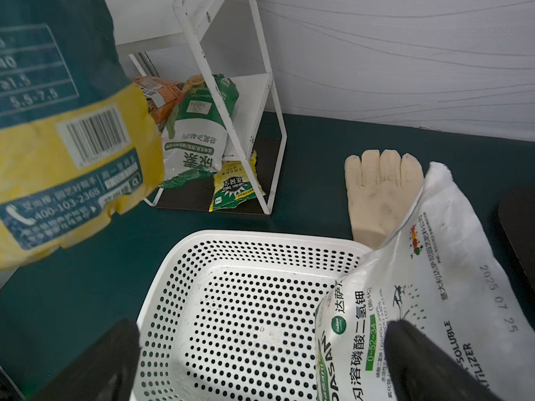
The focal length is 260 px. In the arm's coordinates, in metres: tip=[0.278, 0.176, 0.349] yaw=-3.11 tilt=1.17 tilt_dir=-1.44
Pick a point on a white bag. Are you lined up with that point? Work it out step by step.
White bag: at (433, 280)
Going straight down, the gripper lands at: (316, 395)
Offset right in the picture ~ 0.110 m
Offset up in the picture ~ 0.056 m
Picture right, in the arm's axes = (cos(yaw), sin(yaw)) = (cos(-3.11), sin(-3.11)) = (-1.000, -0.032)
Picture up, in the arm's axes = (-sin(yaw), cos(yaw)) = (0.032, -1.000)
Move = offset right * picture right + offset up * picture up = 0.110 * (-1.000, -0.032) + 0.056 * (0.032, -1.000) = (-0.108, -0.060) m
New position = tip + move = (0.278, 0.176) + (-0.108, -0.060) = (0.170, 0.116) m
Length of the move = sqrt((-0.108)**2 + (-0.060)**2) = 0.124 m
Lined up (within 0.02 m)? 0.124 >= 0.02, so no
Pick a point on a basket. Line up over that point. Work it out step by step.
Basket: at (240, 286)
Going straight down, the gripper lands at: (316, 395)
Offset right in the picture ~ -0.112 m
Offset up in the picture ~ 0.147 m
Picture right, in the arm's axes = (cos(yaw), sin(yaw)) = (cos(-3.11), sin(-3.11)) = (-1.000, -0.032)
Picture up, in the arm's axes = (-sin(yaw), cos(yaw)) = (0.032, -1.000)
Move = offset right * picture right + offset up * picture up = -0.112 * (-1.000, -0.032) + 0.147 * (0.032, -1.000) = (0.117, -0.143) m
New position = tip + move = (0.278, 0.176) + (0.117, -0.143) = (0.395, 0.033) m
Length of the move = sqrt(0.117**2 + (-0.143)**2) = 0.185 m
Lined up before the move (within 0.02 m)? 0.185 >= 0.02, so no
